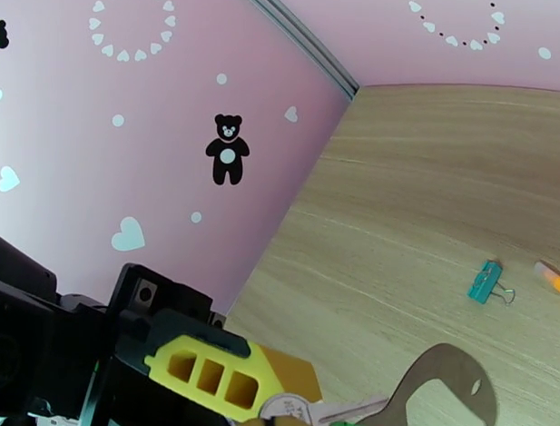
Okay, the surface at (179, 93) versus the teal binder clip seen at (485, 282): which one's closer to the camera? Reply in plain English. In the comparison between the surface at (179, 93) and the teal binder clip seen at (485, 282), the closer to the camera is the teal binder clip seen at (485, 282).
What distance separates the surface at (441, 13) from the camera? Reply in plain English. Along the camera's viewing axis, the surface at (441, 13) is 0.536 m out.
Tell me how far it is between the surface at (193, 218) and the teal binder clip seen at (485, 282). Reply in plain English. The direct distance between the surface at (193, 218) and the teal binder clip seen at (485, 282) works out to 0.569 m.
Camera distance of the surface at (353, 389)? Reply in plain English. From where the picture was taken, the surface at (353, 389) is about 0.477 m away.
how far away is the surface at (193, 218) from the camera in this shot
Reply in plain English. The depth of the surface at (193, 218) is 0.779 m.
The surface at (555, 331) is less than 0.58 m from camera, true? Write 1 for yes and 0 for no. 1
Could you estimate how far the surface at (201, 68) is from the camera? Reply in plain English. The camera is separated from the surface at (201, 68) by 0.742 m.
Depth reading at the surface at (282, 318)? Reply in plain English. The surface at (282, 318) lies at roughly 0.647 m from the camera.
